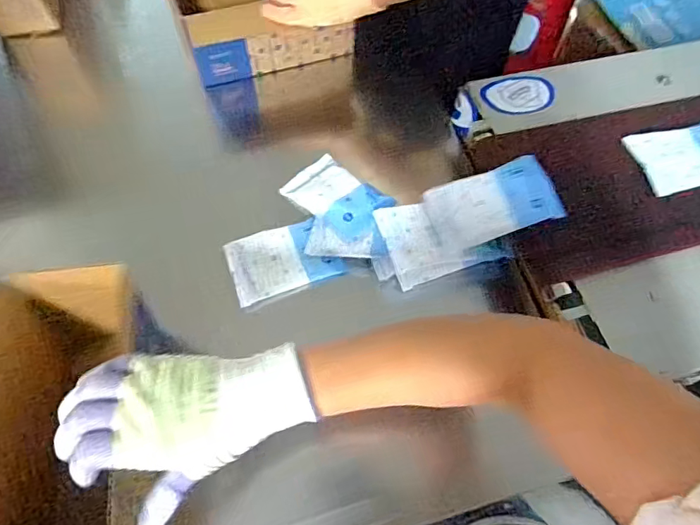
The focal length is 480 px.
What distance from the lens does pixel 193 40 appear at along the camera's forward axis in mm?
643

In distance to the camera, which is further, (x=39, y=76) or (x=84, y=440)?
(x=39, y=76)

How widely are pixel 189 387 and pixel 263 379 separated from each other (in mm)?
50

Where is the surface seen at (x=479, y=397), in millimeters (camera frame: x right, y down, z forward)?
(94, 97, 347)

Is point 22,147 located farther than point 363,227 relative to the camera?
Yes

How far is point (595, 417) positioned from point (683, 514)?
0.07 metres

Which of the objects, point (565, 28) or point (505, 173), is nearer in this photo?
point (505, 173)

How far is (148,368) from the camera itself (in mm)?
338

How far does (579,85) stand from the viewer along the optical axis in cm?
108.1

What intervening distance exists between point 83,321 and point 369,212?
32.0 cm

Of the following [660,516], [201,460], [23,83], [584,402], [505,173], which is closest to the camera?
[660,516]

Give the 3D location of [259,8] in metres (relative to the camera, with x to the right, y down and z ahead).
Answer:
(-0.120, -0.339, 0.626)

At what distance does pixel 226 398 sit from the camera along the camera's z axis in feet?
1.11

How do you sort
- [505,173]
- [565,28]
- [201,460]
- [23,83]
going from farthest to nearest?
[565,28], [23,83], [505,173], [201,460]

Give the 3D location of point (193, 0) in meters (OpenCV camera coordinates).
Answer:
(-0.220, -0.370, 0.664)

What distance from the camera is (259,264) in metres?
0.57

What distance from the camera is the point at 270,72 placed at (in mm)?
715

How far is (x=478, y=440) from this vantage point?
641 millimetres

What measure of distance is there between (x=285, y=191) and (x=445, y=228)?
0.718 feet

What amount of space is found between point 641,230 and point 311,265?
1.339 feet

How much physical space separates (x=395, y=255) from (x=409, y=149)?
1.396ft

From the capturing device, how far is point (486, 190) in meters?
0.54

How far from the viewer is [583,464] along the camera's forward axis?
289mm
